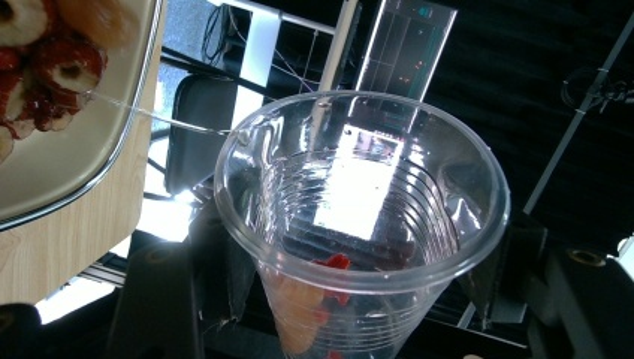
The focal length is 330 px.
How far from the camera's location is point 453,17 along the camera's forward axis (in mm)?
1543

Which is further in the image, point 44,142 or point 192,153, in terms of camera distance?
point 192,153

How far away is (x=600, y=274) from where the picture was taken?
0.062m

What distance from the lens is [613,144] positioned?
186.2 cm

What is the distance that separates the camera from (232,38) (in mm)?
1878

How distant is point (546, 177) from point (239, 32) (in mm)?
2040

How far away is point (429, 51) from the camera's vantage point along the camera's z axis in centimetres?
161.4

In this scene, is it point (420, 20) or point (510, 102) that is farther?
point (510, 102)

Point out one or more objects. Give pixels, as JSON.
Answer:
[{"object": "tilted clear cup", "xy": [362, 217]}]

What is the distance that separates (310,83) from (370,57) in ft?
1.170

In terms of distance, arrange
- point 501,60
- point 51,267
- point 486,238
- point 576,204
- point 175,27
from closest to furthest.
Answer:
point 486,238 → point 51,267 → point 175,27 → point 501,60 → point 576,204

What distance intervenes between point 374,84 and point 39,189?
1.693 metres

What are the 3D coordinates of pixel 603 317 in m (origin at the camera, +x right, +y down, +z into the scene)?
(0.047, 0.022, 0.053)

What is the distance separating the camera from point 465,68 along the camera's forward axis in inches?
70.26

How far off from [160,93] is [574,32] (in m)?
2.059

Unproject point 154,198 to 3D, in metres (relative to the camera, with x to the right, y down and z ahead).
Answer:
(-0.485, 0.054, 0.975)

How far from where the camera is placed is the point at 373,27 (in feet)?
5.146

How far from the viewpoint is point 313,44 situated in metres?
1.656
